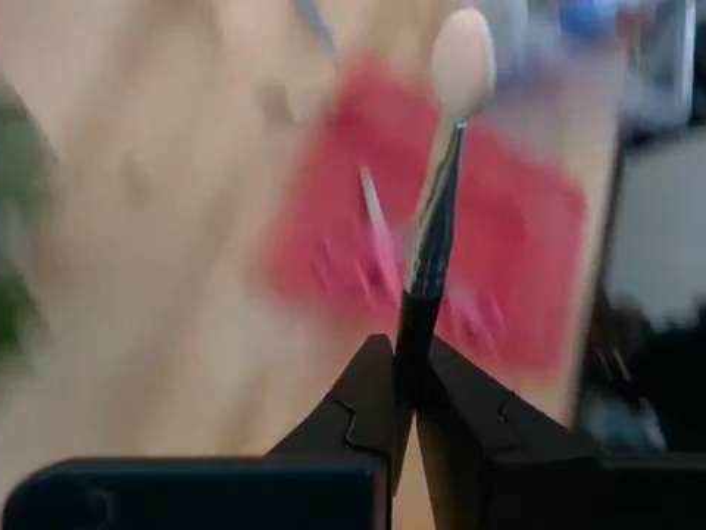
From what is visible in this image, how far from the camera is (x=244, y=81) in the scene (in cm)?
39.3

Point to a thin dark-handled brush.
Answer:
(433, 221)

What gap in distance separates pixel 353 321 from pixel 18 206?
0.250 meters

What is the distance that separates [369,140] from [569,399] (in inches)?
12.61

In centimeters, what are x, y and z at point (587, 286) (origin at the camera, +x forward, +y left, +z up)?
(50.6, -25.2, -2.3)

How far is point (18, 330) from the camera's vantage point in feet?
0.991

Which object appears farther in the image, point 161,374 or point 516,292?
point 516,292

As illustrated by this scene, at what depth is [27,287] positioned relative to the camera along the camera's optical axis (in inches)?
12.15

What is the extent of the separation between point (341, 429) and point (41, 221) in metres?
0.332

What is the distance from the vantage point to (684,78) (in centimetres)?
38.5

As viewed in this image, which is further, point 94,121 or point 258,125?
point 258,125

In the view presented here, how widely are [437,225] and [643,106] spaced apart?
0.380m

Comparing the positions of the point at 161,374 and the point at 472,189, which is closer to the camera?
the point at 161,374

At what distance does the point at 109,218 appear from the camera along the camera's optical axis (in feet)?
1.101

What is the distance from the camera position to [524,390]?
450 mm

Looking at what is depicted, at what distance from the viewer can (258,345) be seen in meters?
0.361

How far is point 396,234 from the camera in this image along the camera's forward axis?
42.4cm

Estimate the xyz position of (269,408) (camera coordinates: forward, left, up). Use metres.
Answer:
(0.356, 0.062, -0.107)
